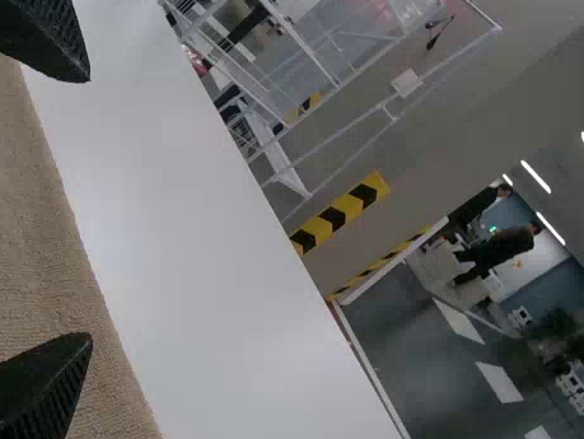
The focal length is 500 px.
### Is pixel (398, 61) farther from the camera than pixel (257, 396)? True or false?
True

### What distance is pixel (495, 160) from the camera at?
Close to 265 cm.

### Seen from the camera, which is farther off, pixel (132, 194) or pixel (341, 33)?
Farther: pixel (341, 33)

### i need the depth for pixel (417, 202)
I'd say 266 cm.

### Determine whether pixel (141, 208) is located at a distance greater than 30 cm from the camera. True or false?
True

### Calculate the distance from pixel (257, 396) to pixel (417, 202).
240 cm or so.

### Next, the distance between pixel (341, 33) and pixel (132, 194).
About 240 cm apart.

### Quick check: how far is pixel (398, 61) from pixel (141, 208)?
That's roughly 231 cm.

